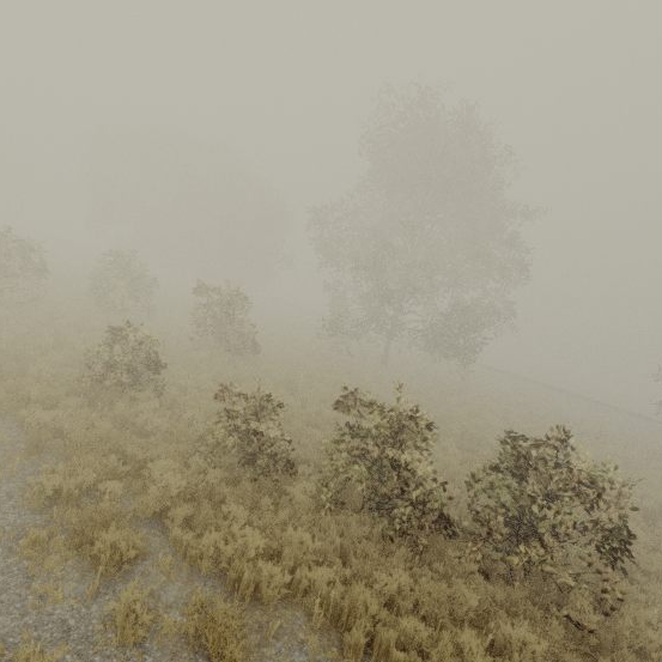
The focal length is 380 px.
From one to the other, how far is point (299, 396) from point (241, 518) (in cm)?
859

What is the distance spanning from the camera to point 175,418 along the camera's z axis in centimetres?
1058

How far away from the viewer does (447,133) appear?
21.5m

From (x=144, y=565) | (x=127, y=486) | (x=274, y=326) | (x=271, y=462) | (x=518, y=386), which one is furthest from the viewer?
(x=518, y=386)

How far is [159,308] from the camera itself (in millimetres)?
24424

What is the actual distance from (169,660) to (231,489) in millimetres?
3379

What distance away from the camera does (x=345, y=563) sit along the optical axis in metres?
7.21

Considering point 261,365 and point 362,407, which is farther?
point 261,365

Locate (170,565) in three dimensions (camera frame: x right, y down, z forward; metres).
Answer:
(-2.36, 3.42, 5.70)

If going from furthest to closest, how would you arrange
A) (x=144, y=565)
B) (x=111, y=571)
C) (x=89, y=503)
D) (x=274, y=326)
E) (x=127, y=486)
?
(x=274, y=326) → (x=127, y=486) → (x=89, y=503) → (x=144, y=565) → (x=111, y=571)

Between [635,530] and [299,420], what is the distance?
9857mm

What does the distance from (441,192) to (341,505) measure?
62.3 feet

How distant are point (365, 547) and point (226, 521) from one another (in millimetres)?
2647

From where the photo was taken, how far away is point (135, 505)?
21.2 feet

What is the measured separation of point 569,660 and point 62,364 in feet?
46.1

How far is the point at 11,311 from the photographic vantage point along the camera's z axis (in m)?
15.8

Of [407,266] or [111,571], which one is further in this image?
[407,266]

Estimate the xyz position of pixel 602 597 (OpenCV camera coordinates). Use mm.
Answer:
(4810, 4715, 7125)

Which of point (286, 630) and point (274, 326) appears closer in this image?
point (286, 630)

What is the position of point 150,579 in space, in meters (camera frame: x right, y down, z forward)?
(-2.54, 3.48, 5.46)

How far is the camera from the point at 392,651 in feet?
17.6
